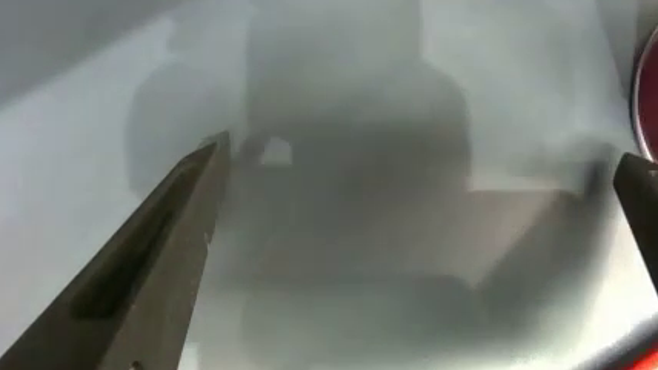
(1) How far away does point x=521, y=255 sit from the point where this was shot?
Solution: About 13.5 cm
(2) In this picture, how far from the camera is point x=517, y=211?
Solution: About 13.6 cm
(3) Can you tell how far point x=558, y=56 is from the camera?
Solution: About 13.9 cm
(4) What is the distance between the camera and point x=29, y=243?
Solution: About 14.9 cm
